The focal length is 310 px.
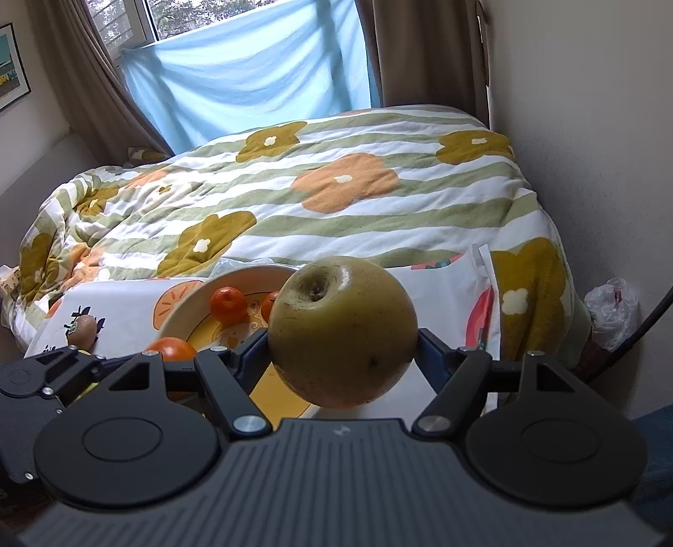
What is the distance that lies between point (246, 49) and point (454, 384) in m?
1.613

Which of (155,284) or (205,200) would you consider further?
(205,200)

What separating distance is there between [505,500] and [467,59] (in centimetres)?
141.8

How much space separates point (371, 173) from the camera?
81.5 centimetres

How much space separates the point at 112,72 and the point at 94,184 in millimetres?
631

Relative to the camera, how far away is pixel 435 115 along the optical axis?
3.397 feet

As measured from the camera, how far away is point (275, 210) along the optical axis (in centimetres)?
77.7

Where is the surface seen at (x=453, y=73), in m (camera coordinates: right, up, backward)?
(0.484, 0.795, -1.108)

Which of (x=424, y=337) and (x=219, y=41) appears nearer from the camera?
(x=424, y=337)

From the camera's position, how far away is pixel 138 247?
2.819 ft

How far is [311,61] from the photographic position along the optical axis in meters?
1.262

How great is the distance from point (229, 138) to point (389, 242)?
3.181ft

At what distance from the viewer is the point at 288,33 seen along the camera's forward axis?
1.161m

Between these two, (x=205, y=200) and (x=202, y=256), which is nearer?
(x=202, y=256)

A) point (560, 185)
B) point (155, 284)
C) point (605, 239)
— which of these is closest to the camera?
point (155, 284)

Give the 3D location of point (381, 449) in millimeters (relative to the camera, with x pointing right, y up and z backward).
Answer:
(8, -35, -51)

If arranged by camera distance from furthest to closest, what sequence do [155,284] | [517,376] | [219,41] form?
[219,41], [155,284], [517,376]

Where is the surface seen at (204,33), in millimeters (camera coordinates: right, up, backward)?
(-665, 1106, -1130)

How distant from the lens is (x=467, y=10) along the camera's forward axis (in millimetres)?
852

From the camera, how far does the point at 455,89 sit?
3.783 ft

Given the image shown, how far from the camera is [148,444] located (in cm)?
4.4

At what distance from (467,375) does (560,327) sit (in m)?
0.501

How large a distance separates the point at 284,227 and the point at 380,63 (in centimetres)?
89.8
